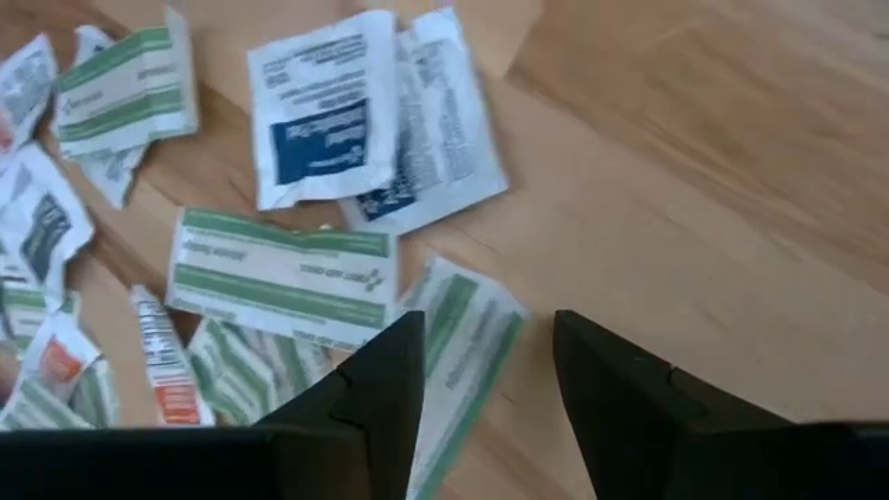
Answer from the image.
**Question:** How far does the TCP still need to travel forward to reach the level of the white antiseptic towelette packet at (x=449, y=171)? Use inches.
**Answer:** 0.7 in

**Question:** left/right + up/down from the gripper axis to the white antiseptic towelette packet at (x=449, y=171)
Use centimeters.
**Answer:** left 1.1 cm, up 3.4 cm

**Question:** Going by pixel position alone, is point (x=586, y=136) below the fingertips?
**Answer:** no

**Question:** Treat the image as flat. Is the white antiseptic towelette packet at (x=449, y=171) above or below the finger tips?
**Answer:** above

